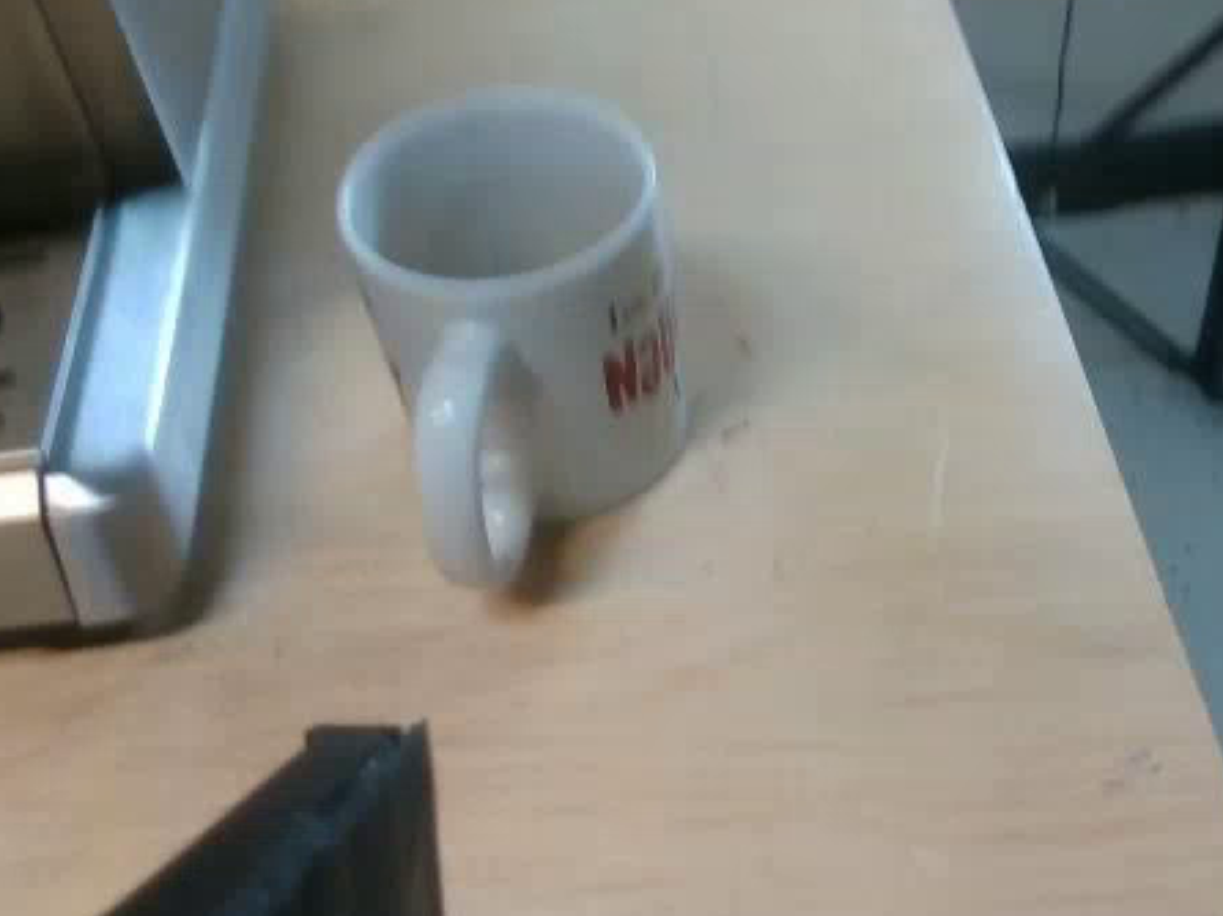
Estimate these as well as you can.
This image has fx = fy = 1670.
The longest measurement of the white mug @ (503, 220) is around 4.8 inches.
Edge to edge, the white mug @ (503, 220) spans 3.0 inches.
